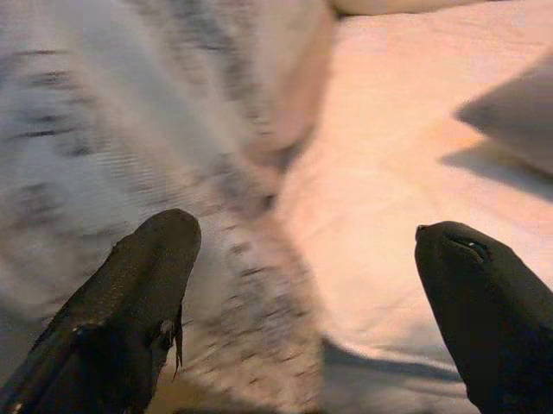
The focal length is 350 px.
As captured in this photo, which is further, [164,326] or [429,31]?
[429,31]

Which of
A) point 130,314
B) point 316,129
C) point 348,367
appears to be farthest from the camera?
point 316,129

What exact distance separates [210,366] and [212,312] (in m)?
0.029

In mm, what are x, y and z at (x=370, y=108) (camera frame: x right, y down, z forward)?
(152, -165, 569)

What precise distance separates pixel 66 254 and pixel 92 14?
125mm

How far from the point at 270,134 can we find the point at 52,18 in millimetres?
266

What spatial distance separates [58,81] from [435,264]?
163 mm

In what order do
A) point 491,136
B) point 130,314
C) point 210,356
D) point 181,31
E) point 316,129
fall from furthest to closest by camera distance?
point 316,129, point 491,136, point 181,31, point 210,356, point 130,314

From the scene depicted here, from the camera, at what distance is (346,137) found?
0.507 meters

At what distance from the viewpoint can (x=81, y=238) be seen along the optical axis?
5.73 inches

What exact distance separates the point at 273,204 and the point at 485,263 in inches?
12.82

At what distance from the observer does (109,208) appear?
0.152 metres

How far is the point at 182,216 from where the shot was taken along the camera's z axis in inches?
3.89

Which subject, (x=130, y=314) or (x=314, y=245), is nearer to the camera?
(x=130, y=314)

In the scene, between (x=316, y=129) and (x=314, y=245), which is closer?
(x=314, y=245)

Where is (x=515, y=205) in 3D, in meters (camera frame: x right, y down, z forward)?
(0.242, -0.005, 0.353)

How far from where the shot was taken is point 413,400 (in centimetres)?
31.2

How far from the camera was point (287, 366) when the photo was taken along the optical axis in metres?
0.235

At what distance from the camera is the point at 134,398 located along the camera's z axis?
6.7 cm

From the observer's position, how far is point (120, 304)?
2.46 inches

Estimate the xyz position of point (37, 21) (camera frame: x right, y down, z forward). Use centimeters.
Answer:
(-10.2, -8.1, 15.2)

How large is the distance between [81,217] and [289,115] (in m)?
0.368

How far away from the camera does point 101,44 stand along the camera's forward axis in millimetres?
183
